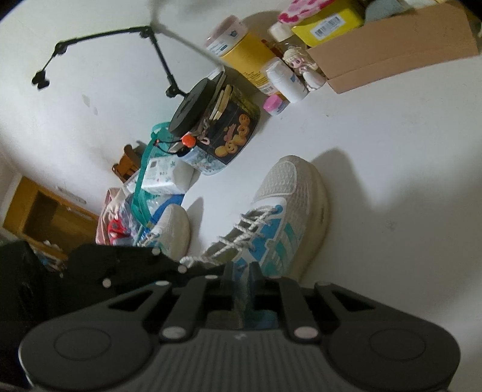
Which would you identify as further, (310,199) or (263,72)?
(263,72)

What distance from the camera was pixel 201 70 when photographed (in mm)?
564

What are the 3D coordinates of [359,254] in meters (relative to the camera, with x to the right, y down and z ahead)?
(0.121, 0.058, 0.203)

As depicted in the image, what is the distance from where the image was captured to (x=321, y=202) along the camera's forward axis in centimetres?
24.4

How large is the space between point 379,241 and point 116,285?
240mm

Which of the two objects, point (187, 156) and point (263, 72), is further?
point (187, 156)

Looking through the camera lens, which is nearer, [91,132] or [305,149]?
[305,149]

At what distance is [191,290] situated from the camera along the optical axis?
0.078 m

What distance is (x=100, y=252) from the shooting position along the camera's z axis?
15.9 centimetres

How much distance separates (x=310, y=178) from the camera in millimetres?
255

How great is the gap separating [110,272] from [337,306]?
0.165 m

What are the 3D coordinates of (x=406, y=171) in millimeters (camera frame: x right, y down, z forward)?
(180, -31, 197)

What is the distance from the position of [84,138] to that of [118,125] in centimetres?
37.4

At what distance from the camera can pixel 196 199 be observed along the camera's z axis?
547 millimetres

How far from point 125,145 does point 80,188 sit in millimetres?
1469

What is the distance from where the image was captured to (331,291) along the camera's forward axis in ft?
0.245

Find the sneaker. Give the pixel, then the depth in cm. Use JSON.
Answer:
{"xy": [289, 211], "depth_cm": 21.8}

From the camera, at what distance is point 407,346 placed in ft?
0.126
